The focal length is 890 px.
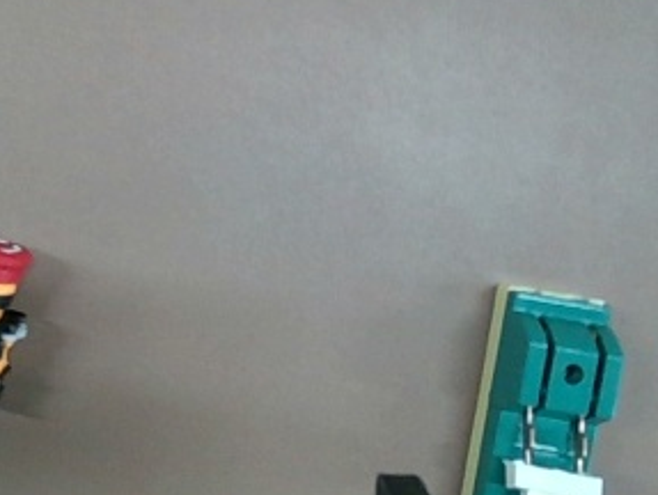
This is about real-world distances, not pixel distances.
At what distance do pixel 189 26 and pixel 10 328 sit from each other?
0.16m

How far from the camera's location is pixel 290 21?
40.7 cm

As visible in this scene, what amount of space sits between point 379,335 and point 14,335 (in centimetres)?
16.7

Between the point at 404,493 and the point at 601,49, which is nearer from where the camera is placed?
the point at 404,493

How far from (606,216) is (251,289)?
168 mm

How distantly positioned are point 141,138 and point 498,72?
0.550 feet

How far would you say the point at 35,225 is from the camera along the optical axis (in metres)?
0.40

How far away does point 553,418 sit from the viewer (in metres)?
0.40

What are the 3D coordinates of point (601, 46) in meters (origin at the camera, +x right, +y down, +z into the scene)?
(0.124, -0.093, 0.428)

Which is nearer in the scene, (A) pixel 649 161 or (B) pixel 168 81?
(B) pixel 168 81

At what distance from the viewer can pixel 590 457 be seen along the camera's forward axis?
1.452 feet

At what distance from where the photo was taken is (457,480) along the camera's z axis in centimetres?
43.5

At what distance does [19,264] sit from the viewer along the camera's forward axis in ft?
1.23

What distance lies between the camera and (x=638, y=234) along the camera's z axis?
43.7 centimetres

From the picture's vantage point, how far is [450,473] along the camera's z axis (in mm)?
435

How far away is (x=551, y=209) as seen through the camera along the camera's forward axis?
431 millimetres

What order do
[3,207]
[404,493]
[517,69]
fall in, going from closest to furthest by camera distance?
[404,493] → [3,207] → [517,69]

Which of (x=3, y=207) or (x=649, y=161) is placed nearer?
(x=3, y=207)

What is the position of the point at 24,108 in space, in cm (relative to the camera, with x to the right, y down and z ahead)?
(-14.1, -6.4, 39.3)

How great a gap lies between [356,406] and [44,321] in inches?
5.94

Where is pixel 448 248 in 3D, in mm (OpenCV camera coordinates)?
(53, 0, 426)

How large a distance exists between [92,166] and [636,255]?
0.26 metres

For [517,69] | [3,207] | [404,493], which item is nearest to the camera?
[404,493]
